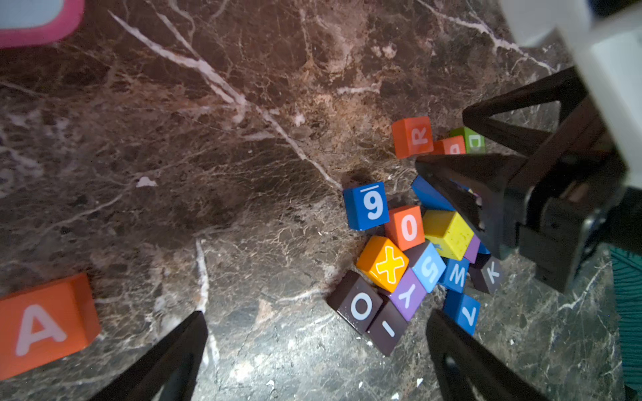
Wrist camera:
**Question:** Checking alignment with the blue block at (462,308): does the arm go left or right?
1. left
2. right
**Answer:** 2

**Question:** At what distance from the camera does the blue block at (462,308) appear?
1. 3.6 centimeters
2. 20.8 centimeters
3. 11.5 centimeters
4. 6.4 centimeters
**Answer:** 2

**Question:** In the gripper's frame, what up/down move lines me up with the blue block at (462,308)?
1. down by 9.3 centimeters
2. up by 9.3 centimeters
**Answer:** 1

